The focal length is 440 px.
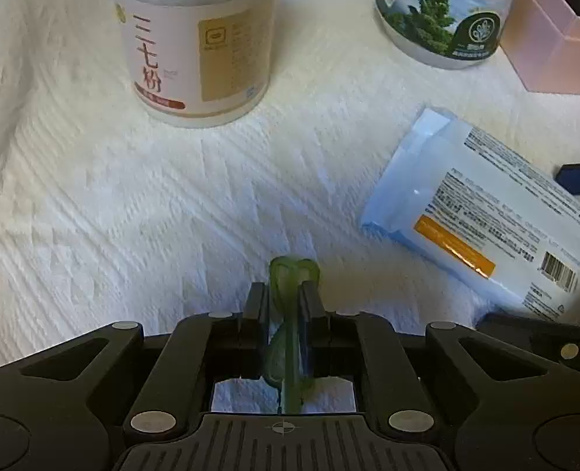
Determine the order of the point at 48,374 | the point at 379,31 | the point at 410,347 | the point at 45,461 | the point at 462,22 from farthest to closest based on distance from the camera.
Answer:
the point at 379,31
the point at 462,22
the point at 410,347
the point at 48,374
the point at 45,461

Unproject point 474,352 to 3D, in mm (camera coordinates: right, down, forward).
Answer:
(38, 25, 84)

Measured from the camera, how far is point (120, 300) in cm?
16.9

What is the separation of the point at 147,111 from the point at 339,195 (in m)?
0.106

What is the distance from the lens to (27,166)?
187 mm

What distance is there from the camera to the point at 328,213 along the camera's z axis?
198mm

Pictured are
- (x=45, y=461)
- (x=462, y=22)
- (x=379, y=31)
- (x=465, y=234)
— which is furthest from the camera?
(x=379, y=31)

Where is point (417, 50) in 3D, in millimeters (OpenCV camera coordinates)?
(78, -111, 241)

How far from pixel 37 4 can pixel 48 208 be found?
13.4 centimetres

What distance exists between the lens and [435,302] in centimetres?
18.3

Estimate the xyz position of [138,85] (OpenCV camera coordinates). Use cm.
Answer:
(-7.3, -7.1, 19.3)

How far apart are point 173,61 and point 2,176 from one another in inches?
4.09

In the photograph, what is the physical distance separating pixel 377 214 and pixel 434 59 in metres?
0.121

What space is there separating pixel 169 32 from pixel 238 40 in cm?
3.0

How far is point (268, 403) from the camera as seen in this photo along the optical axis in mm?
156

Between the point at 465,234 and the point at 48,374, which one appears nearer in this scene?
the point at 48,374

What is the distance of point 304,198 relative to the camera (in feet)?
0.655

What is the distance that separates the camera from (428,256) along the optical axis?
18.4 centimetres

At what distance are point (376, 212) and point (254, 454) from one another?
14.7 cm

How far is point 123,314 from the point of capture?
0.548 feet

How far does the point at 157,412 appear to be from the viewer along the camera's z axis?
64mm

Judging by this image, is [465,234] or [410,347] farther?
[465,234]

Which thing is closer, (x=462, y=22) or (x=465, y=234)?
(x=465, y=234)
